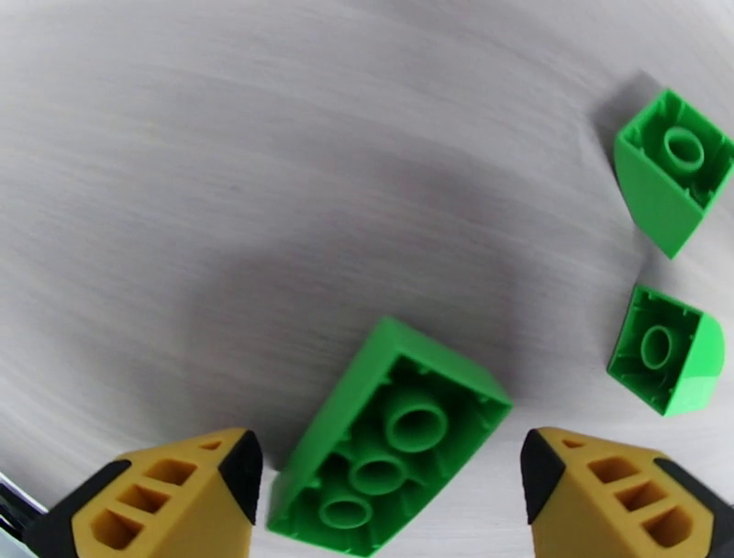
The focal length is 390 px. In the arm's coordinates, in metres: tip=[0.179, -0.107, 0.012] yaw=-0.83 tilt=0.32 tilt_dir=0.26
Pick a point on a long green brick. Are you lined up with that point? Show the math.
Long green brick: at (391, 440)
Spot straight below the gripper: (387, 459)
Offset right in the picture ≈ -0.001 m
Offset up in the picture ≈ 0.015 m
Picture right, in the arm's axes = (cos(yaw), sin(yaw)) = (cos(-0.83), sin(-0.83)) = (0.675, -0.738)
Picture up, in the arm's axes = (-sin(yaw), cos(yaw)) = (0.738, 0.675)
Move = offset right × picture right + offset up × picture up = -0.001 × (0.675, -0.738) + 0.015 × (0.738, 0.675) = (0.010, 0.011) m
New position = tip + move = (0.179, -0.107) + (0.010, 0.011) = (0.189, -0.096) m
Length of the move = √(0.010² + 0.011²) = 0.015 m
Lined up (within 0.02 m)? 0.015 < 0.02, so yes
